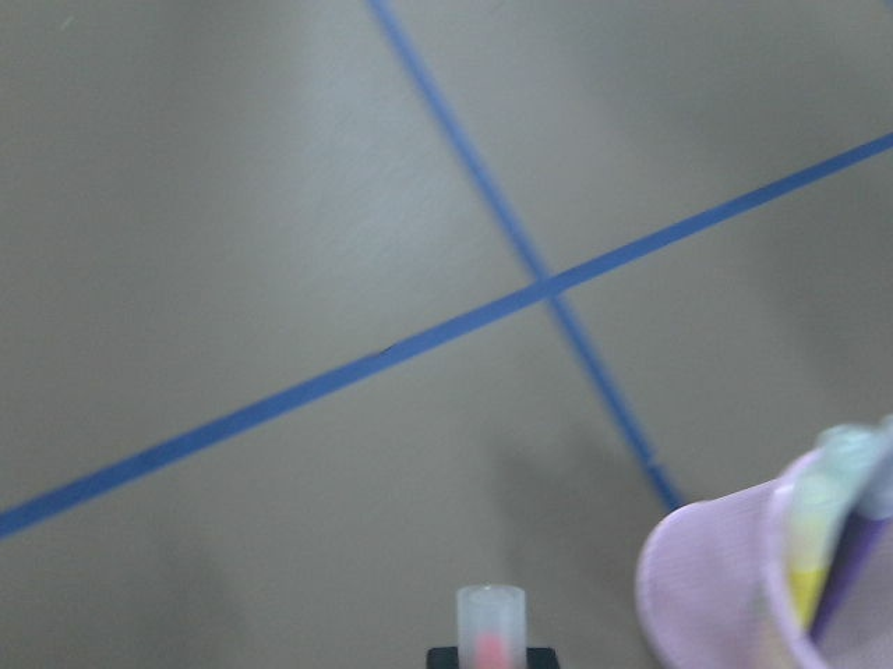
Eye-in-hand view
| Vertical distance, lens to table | 11 inches |
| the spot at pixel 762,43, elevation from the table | 0 inches |
